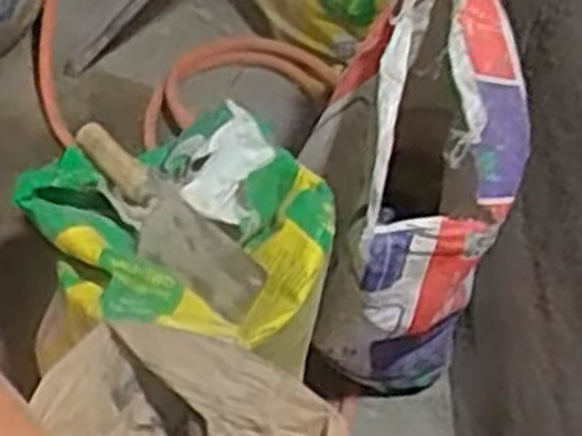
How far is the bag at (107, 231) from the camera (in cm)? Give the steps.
Endpoints: (12, 203), (333, 203)
Physical size ≈ 33.1 cm
Size in pixels = 333 - 12 = 321 px
Focal length ≈ 1060 px
Depth = focal length * physical size / size in pixels = 1060 * 33.1 / 321 = 109.3 cm
